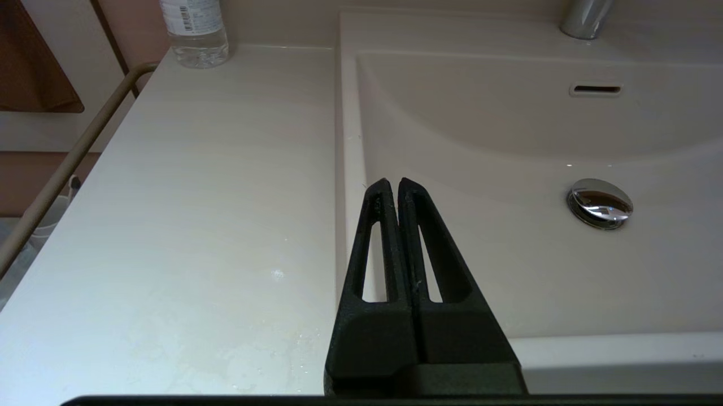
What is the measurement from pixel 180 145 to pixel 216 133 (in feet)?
0.124

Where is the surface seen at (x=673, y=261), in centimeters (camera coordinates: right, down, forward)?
(33.7, 5.5, 39.1)

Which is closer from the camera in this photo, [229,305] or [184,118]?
[229,305]

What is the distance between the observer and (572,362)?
0.193 metres

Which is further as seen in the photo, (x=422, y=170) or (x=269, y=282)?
(x=422, y=170)

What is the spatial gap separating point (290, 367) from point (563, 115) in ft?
1.418

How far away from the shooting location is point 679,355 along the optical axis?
0.654 feet

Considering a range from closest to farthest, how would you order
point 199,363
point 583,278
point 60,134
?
point 199,363 → point 583,278 → point 60,134

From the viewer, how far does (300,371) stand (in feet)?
0.765

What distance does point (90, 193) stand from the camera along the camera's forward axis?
1.051 feet

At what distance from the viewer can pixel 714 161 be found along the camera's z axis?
459mm

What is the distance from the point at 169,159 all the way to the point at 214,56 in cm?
18.9

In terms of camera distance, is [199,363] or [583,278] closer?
[199,363]

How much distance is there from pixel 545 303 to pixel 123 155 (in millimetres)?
431

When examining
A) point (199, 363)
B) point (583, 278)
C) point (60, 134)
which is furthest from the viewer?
point (60, 134)

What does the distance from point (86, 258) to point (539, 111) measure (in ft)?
1.611

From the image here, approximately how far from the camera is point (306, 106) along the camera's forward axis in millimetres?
433

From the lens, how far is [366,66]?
41.5 centimetres

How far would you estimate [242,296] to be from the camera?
10.47 inches

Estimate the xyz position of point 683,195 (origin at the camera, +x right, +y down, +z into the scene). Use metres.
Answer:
(0.397, -0.018, 0.446)

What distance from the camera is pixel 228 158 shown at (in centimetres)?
36.4

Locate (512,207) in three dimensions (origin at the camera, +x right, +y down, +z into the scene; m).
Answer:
(0.178, -0.003, 0.431)

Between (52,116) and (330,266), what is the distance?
0.636 m
